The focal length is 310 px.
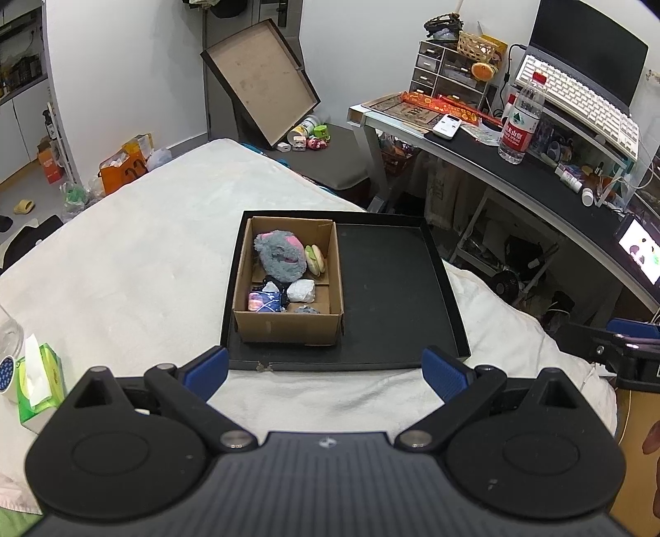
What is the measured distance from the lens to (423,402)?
43.6 cm

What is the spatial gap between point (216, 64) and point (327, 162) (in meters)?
0.48

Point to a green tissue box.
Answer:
(39, 384)

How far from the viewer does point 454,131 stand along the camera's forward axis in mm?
559

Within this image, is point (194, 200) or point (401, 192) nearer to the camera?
point (194, 200)

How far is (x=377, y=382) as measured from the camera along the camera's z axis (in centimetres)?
45.2

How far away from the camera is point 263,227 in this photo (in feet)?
1.76

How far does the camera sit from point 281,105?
3.128 feet

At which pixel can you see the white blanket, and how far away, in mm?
[144, 256], 567 mm

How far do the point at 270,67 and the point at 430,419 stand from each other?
3.755ft

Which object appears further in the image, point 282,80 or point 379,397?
point 282,80

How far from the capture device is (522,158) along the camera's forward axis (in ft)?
1.94

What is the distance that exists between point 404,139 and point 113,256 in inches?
26.83

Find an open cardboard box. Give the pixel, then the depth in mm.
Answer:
(289, 324), 423 mm

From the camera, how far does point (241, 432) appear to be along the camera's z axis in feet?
0.20

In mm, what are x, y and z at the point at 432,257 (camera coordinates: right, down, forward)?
(226, -39, 634)

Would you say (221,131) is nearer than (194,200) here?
No

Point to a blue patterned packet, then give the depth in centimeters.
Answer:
(264,300), 47.4 centimeters

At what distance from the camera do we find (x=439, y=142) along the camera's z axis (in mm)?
540

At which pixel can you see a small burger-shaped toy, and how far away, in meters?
(316,259), 0.534 meters

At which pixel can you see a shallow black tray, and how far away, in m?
(396, 289), 0.577 m

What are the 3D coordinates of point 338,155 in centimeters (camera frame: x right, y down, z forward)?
(3.8, -39.8, 96.3)

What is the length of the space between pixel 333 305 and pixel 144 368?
328 mm
